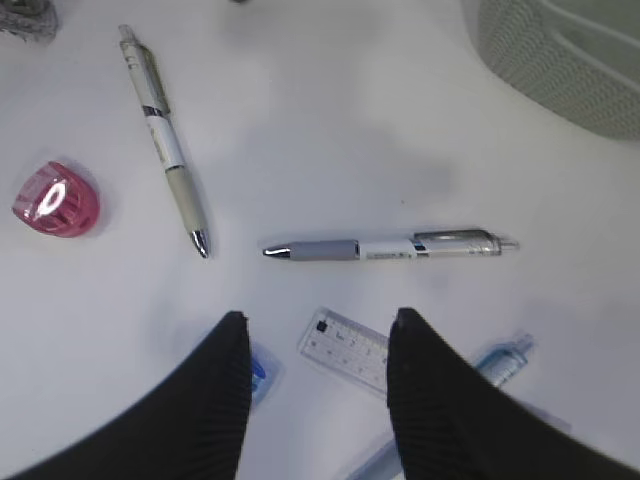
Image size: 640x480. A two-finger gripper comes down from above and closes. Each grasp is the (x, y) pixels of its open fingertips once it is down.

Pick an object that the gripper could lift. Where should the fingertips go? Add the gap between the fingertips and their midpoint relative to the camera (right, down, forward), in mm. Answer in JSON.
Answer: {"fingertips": [[41, 252], [85, 153]], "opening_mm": 62, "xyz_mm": [-150, -11, 288]}

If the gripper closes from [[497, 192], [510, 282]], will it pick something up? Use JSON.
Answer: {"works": false, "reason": "slips"}

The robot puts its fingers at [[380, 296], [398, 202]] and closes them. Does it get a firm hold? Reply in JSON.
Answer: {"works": true}

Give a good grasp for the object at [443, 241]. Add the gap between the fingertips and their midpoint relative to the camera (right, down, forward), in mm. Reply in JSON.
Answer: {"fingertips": [[355, 207], [421, 294]], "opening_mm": 64, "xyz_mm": [39, 17, 290]}

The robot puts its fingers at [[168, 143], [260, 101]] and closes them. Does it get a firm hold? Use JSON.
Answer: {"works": false, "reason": "finger_hits_object"}

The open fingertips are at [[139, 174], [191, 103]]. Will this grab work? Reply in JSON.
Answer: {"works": false, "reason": "slips"}

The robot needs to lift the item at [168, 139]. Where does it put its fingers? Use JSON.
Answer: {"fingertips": [[123, 155], [207, 122]]}

